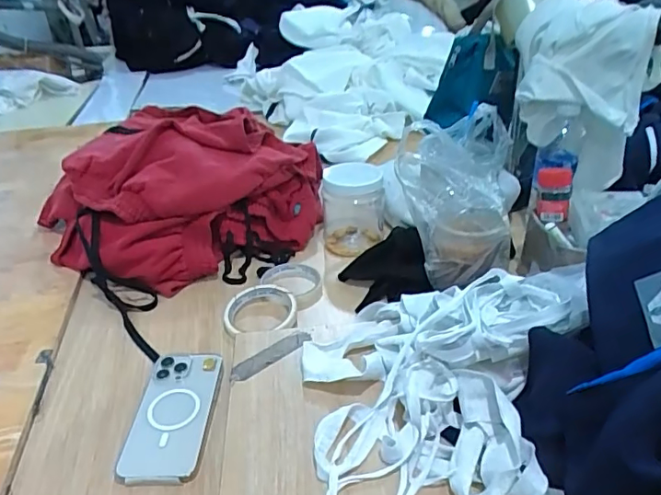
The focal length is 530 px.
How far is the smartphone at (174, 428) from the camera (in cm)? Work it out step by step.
Opposite edges: (198, 354), (149, 483)
True size parallel to the image plane ~ 14.7 cm
Size in the image = sqrt((198 - 149)**2 + (483 - 354)**2) = 138 px
Depth = focal length * true size / size in the image = 530 * 14.7 / 138 = 56.5 cm
